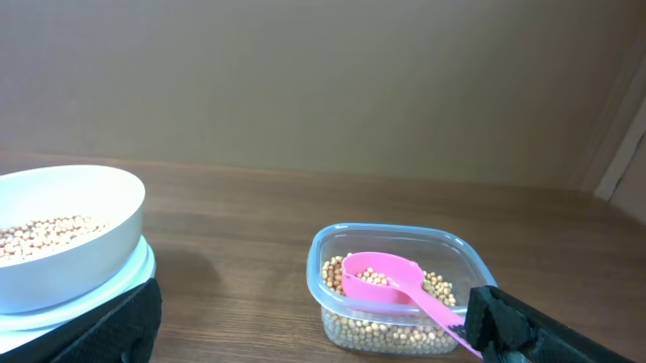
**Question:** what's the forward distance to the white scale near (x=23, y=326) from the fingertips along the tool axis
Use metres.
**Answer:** 0.097 metres or so.

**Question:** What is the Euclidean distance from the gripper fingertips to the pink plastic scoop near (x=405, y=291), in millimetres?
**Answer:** Looks like 180 millimetres.

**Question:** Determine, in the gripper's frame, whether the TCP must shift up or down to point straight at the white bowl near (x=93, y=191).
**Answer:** In the gripper's frame, pointing straight at the white bowl near (x=93, y=191) requires the gripper to move down.

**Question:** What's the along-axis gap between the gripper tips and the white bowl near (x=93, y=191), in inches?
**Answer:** Looks like 9.6 inches.

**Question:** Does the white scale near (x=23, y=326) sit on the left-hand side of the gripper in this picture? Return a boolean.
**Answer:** true

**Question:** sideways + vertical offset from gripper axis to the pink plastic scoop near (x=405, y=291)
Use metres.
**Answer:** It's 0.066 metres to the right and 0.113 metres down in the gripper's frame.

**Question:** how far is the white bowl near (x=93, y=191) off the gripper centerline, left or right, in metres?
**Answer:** About 0.249 metres to the left, I think.

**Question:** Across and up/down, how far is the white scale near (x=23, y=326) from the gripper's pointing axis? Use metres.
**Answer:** The alignment correction needed for the white scale near (x=23, y=326) in gripper coordinates is 0.215 metres to the left and 0.122 metres down.

